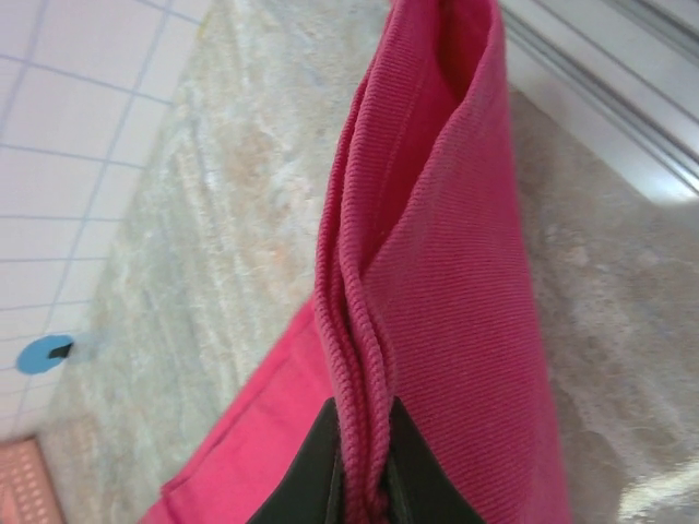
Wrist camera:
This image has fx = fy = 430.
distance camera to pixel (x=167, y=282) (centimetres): 39.7
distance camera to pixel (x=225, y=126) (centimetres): 32.8
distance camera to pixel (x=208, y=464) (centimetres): 37.2
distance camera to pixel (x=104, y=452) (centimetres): 51.9
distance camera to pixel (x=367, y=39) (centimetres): 24.3
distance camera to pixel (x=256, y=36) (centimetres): 30.0
